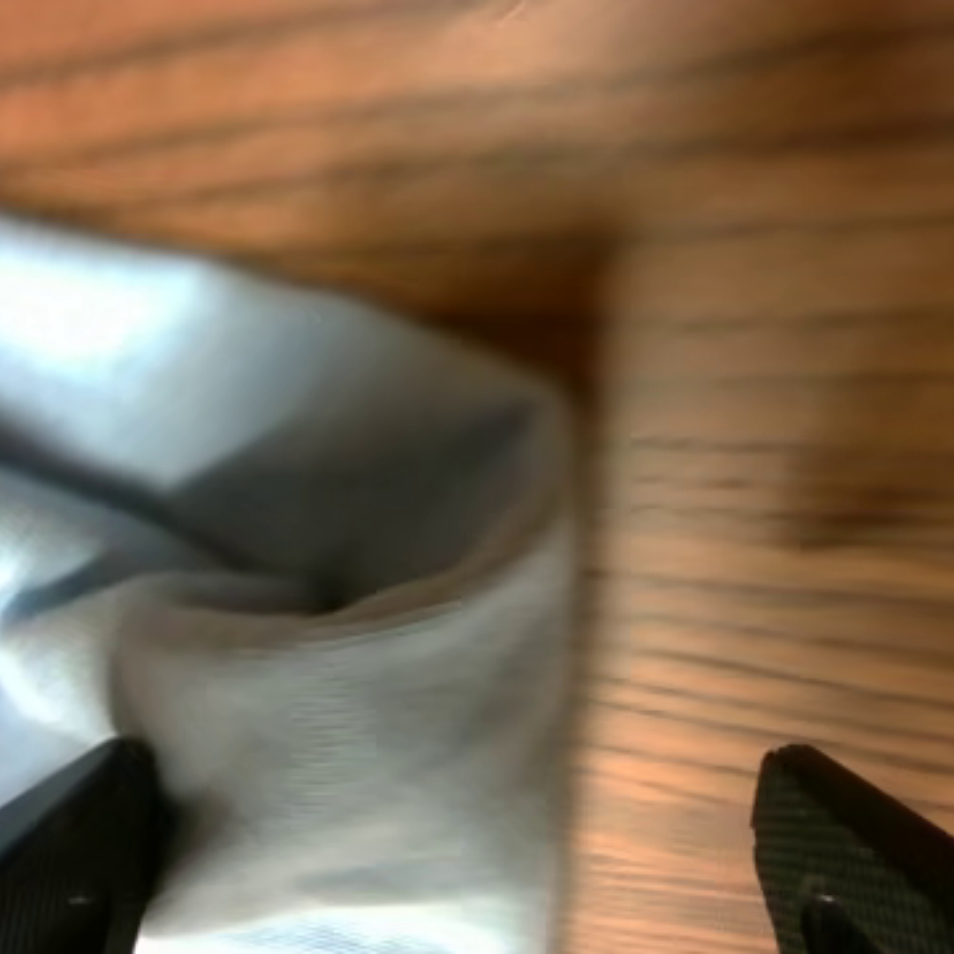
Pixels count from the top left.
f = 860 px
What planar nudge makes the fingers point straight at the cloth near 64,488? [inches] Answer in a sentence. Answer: Pointing the fingers straight at the cloth near 64,488 calls for a shift of 2.1 in left and 0.8 in up.
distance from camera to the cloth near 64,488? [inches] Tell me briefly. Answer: The cloth near 64,488 is at a depth of 4.7 in.
